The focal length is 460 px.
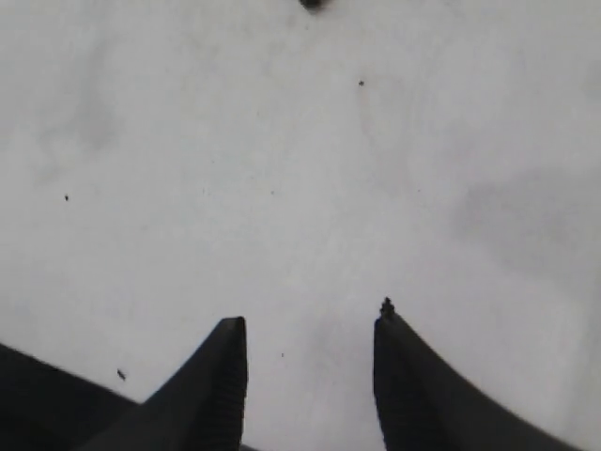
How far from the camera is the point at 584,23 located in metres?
0.293

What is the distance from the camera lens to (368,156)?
31.3 cm

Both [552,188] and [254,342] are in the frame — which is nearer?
[552,188]

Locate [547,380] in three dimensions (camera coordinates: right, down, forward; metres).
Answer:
(0.143, 0.103, 0.275)

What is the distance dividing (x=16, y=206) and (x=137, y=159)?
11.0 centimetres

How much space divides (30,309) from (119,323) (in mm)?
78

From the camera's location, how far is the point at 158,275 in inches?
13.26

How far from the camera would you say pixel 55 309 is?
1.156 ft

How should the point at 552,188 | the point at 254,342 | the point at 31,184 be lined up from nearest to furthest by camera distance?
1. the point at 552,188
2. the point at 254,342
3. the point at 31,184

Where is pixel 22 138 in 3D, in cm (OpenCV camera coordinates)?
(-22.8, -5.4, 37.6)

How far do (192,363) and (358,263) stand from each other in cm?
22.3

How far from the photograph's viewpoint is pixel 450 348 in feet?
0.946

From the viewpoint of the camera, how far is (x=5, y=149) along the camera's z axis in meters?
0.379

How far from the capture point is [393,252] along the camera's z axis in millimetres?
302

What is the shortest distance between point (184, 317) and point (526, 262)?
0.229m

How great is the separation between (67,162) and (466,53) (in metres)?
0.305

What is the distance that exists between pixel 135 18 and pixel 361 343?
11.70 inches

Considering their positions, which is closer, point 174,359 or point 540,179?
point 540,179

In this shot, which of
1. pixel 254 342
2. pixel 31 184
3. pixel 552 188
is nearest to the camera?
pixel 552 188

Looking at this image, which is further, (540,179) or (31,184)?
(31,184)

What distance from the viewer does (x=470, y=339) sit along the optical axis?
0.940ft

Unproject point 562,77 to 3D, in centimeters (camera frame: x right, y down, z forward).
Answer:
(16.1, -8.0, 29.2)

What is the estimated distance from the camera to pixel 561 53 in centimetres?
29.4
